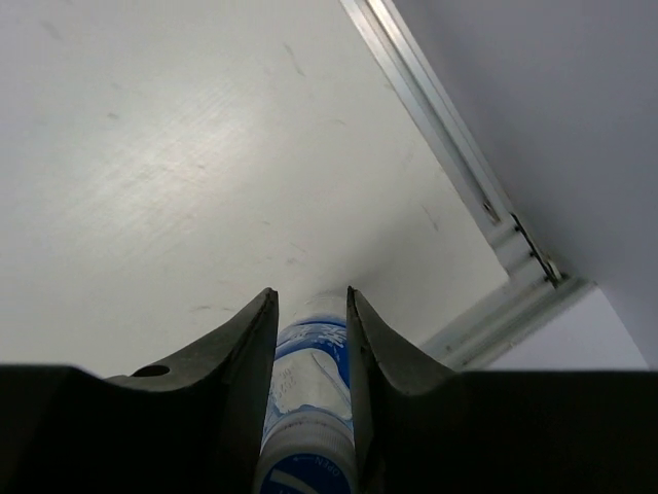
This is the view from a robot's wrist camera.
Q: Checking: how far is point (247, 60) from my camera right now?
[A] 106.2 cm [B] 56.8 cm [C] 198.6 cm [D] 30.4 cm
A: [D]
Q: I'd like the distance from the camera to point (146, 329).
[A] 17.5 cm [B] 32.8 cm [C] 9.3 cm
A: [B]
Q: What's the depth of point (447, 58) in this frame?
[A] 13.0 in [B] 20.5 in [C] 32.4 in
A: [A]
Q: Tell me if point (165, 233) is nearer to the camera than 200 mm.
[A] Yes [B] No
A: [B]
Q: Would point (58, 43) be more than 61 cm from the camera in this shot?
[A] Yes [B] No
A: [B]
